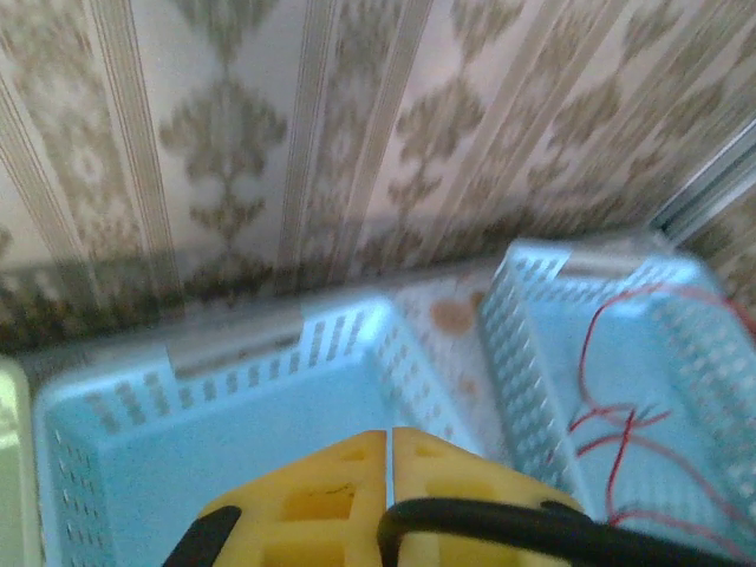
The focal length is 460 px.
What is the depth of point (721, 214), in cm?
57.0
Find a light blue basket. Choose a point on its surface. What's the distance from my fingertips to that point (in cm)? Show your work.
Where the fingertips would meet: at (390, 452), depth: about 9.4 cm
Light blue basket: at (145, 436), depth: about 29.7 cm
Forward = object depth - fingertip depth = 29.7 - 9.4 = 20.3 cm
Right of the fingertips: about -15.6 cm
Down from the fingertips: about 6.5 cm
Distance = sqrt(forward^2 + right^2 + down^2) = sqrt(20.3^2 + (-15.6)^2 + 6.5^2) = 26.4 cm
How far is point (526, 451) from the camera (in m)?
0.333
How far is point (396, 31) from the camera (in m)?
0.242
